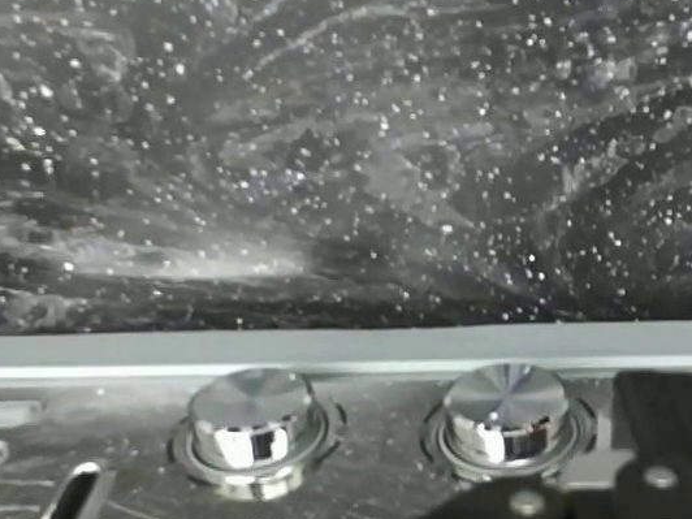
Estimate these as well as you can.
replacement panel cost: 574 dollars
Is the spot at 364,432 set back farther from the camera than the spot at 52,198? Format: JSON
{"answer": false}
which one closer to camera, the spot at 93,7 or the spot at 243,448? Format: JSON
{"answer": "spot at 243,448"}
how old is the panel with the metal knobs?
i can't tell how old it is from a photo.
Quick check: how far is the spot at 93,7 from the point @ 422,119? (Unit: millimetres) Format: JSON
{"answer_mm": 81}
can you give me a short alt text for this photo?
shiny round metal knobs on a panel below a dark, white-speckled surface.
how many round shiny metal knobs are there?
there are two round shiny metal knobs.
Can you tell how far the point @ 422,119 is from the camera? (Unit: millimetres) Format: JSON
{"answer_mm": 237}
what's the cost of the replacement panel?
the replacement panel costs 574 dollars.
